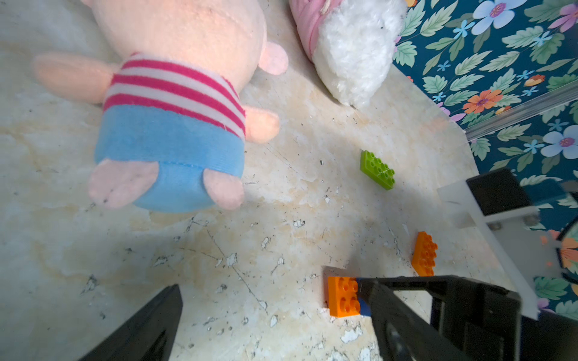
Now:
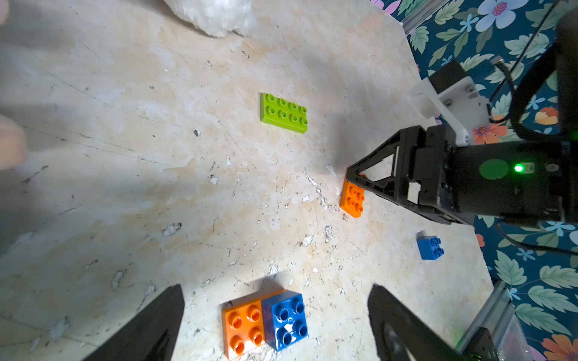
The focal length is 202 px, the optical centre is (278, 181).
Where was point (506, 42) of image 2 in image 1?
[574, 171]
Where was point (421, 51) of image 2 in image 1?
[481, 158]
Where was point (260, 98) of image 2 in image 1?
[362, 153]
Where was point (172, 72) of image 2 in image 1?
[314, 118]
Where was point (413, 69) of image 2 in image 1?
[474, 171]
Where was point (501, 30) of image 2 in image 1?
[570, 160]
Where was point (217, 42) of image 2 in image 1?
[340, 108]
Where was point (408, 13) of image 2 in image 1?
[471, 125]
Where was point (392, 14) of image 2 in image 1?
[456, 122]
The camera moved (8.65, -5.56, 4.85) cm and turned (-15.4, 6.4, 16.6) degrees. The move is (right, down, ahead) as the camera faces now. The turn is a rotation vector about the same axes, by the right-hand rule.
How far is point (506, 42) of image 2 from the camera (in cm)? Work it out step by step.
Match in image 1: (574, 171)
Lens distortion: small, but non-square pixels can throw off triangulation
Depth by eye ≈ 48.8 cm
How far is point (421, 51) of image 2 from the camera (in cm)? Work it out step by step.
Match in image 1: (481, 158)
Lens distortion: small, but non-square pixels can throw off triangulation
Depth by eye ≈ 62.4 cm
